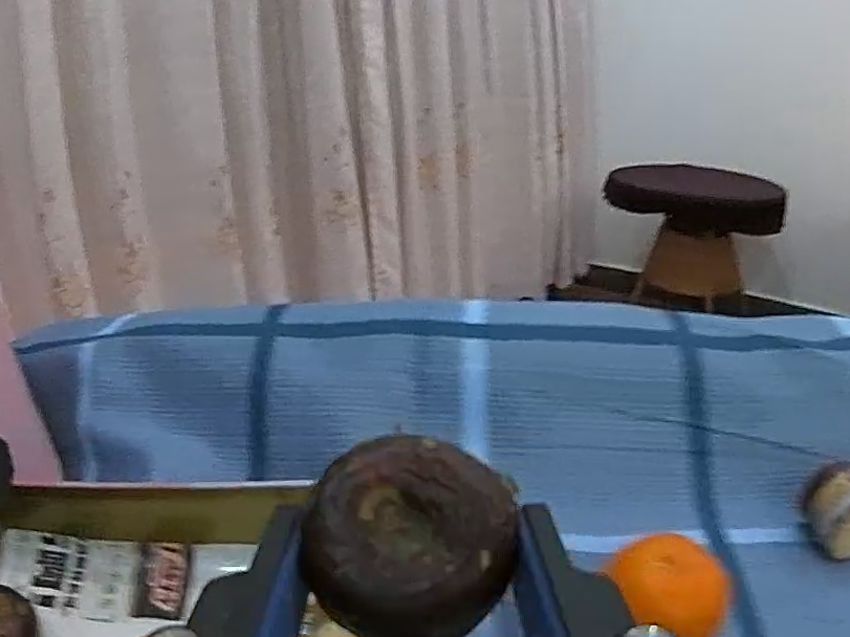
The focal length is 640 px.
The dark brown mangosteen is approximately 3.8 centimeters in width.
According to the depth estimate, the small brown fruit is 21.0 centimeters from the camera.
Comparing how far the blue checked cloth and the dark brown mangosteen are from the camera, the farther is the blue checked cloth.
